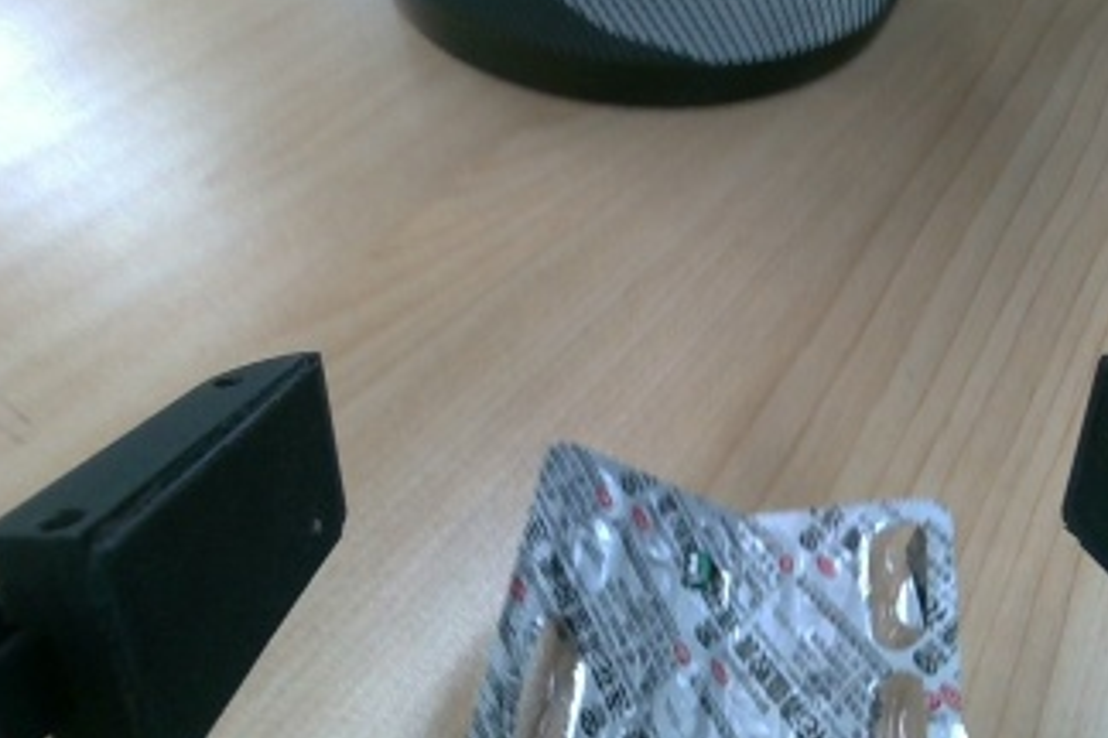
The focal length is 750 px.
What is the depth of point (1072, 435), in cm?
17.3
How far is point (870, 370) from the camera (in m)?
0.179
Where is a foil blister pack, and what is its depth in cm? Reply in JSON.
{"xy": [723, 650], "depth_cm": 13.6}
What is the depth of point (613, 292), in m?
0.188
